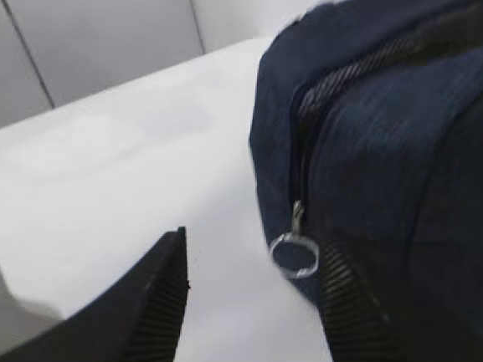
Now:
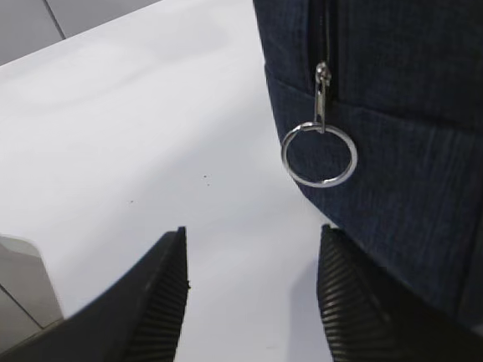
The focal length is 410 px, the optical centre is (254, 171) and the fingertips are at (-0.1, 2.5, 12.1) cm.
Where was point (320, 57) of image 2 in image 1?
[296, 196]
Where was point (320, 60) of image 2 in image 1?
[296, 199]
